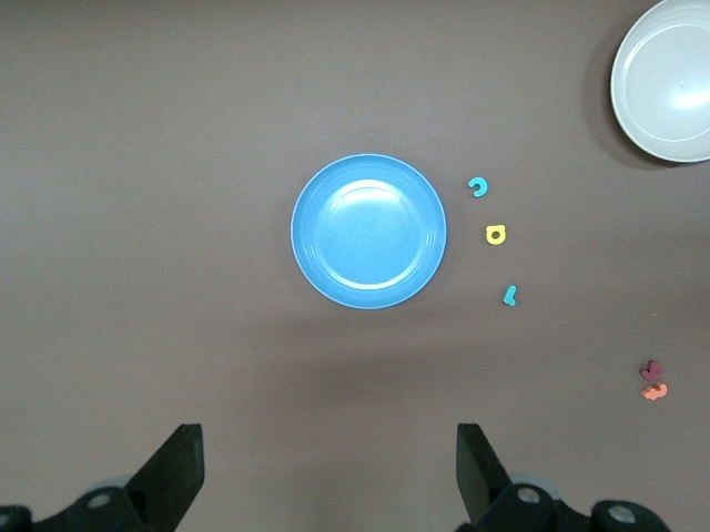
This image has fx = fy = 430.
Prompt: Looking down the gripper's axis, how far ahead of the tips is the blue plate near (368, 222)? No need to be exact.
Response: 406 mm.

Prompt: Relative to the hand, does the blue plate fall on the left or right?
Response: Right.

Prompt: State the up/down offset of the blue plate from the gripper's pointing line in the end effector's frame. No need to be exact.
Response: Up: 90 mm.

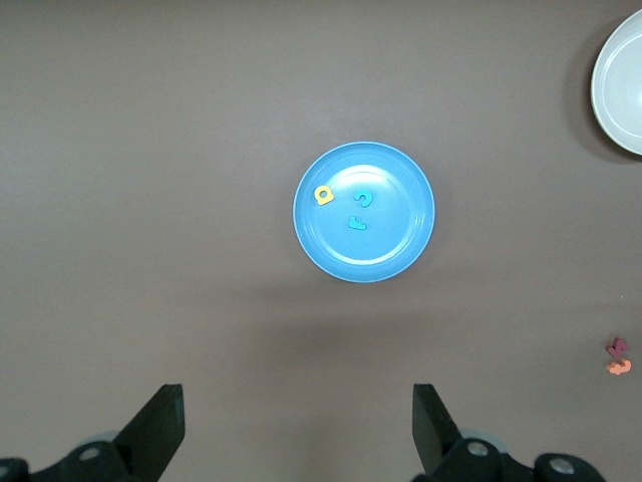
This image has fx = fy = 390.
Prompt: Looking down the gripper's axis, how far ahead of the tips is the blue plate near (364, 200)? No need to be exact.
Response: 404 mm.

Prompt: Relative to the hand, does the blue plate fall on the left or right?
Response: Right.

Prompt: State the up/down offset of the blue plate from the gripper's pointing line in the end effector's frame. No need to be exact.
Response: Up: 92 mm.

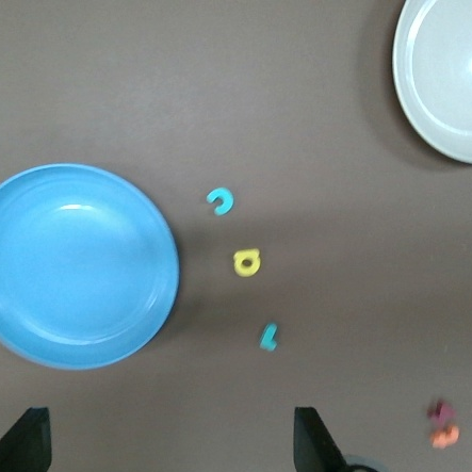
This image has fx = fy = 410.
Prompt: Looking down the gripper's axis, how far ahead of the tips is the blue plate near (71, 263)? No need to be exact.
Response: 239 mm.

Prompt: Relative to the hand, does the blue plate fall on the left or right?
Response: Left.

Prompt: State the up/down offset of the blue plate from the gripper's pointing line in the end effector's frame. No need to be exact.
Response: Up: 38 mm.

